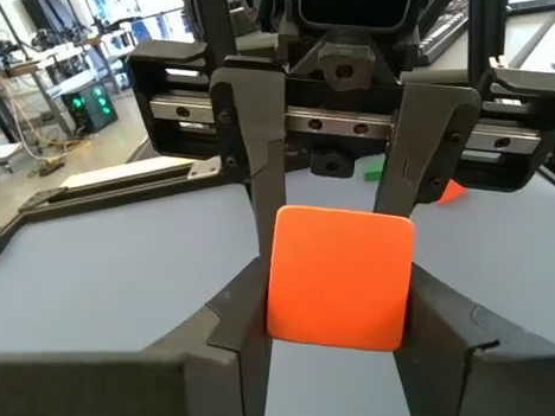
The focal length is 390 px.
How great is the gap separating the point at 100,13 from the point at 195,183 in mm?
5093

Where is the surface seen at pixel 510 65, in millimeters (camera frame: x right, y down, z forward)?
(346, -211, 556)

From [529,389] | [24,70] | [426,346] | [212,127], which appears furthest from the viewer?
[24,70]

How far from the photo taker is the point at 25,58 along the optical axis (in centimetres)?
439.0

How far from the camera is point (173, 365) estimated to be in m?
0.039

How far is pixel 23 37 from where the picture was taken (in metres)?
4.377

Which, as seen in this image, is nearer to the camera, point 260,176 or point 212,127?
point 260,176

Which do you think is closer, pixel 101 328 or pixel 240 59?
pixel 240 59

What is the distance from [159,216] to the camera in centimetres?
55.4

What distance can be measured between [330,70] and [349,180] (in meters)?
0.373

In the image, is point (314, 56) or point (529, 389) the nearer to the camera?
point (529, 389)

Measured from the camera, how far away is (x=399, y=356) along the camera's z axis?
88 millimetres

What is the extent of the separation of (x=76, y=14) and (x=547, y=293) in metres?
5.498

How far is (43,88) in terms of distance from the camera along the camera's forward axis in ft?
14.788

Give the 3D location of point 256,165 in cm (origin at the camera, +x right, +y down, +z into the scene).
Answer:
(-0.8, -1.6, 14.9)

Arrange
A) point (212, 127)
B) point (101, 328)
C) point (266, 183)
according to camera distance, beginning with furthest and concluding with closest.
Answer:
point (101, 328) → point (212, 127) → point (266, 183)

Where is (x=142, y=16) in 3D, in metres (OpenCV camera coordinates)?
(-1.672, -2.391, 4.842)

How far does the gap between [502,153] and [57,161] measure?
4.441m

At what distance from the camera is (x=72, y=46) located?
181.45 inches

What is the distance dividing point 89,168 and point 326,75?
3.861 m

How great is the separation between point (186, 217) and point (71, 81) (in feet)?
16.367

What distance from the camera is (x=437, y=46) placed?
0.664 metres

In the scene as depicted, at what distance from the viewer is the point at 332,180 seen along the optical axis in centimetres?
52.5
